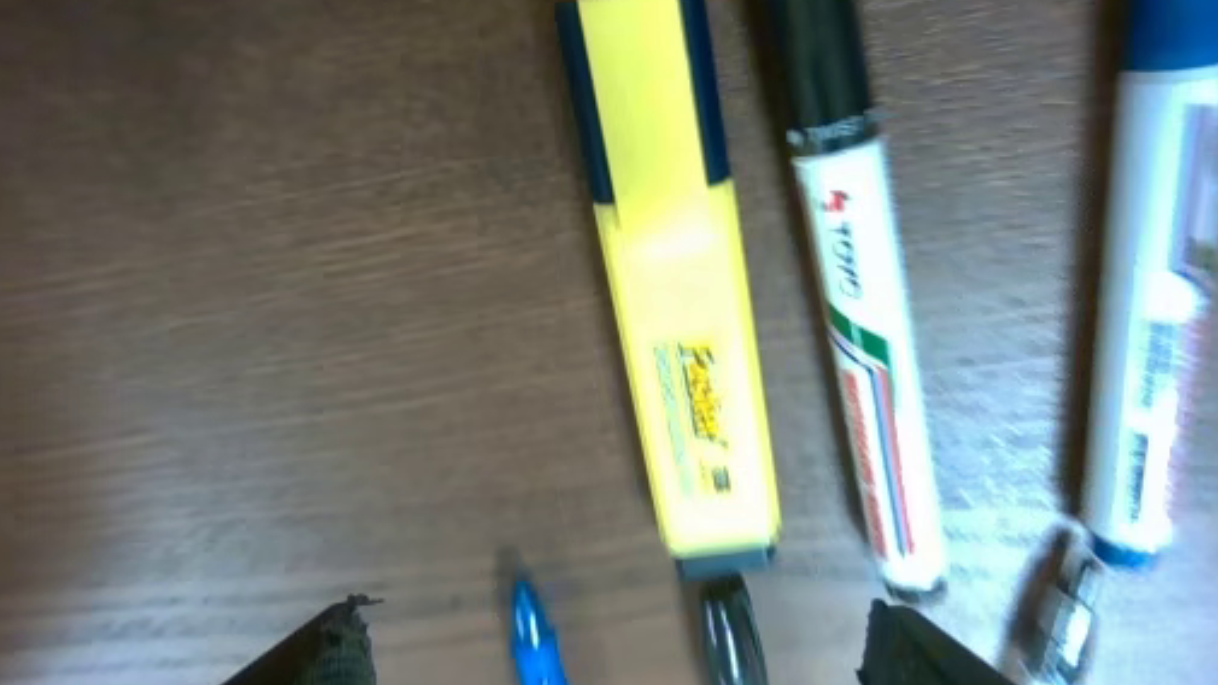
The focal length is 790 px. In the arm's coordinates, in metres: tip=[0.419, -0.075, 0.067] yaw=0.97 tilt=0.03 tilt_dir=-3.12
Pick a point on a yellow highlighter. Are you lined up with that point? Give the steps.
Yellow highlighter: pixel (635, 22)
Spot straight below the gripper: (631, 406)
Gap right in the image ≈ -0.001 m
Gap up in the image ≈ 0.070 m
Image right, in the arm's axes = (cos(yaw), sin(yaw)) = (cos(0.97), sin(0.97)) = (0.565, 0.825)
Image up, in the arm's axes = (-sin(yaw), cos(yaw)) = (-0.825, 0.565)
Move = gap right * image right + gap up * image up = -0.001 * (0.565, 0.825) + 0.070 * (-0.825, 0.565) = (-0.058, 0.039) m
Target = tip + move = (0.419, -0.075) + (-0.058, 0.039) = (0.361, -0.036) m
Length of the move = sqrt((-0.058)^2 + 0.039^2) = 0.070 m
Lined up (within 0.02 m)? 0.070 >= 0.02, so no
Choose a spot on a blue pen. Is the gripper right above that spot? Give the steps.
Blue pen: pixel (1132, 466)
Spot straight below the gripper: (631, 406)
Gap right in the image ≈ 0.098 m
Gap up in the image ≈ -0.009 m
Image right, in the arm's axes = (cos(yaw), sin(yaw)) = (cos(0.97), sin(0.97)) = (0.565, 0.825)
Image up, in the arm's axes = (-sin(yaw), cos(yaw)) = (-0.825, 0.565)
Move = gap right * image right + gap up * image up = 0.098 * (0.565, 0.825) + (-0.009) * (-0.825, 0.565) = (0.063, 0.076) m
Target = tip + move = (0.419, -0.075) + (0.063, 0.076) = (0.482, 0.001) m
Length of the move = sqrt(0.063^2 + 0.076^2) = 0.099 m
Lined up (within 0.02 m)? 0.099 >= 0.02, so no
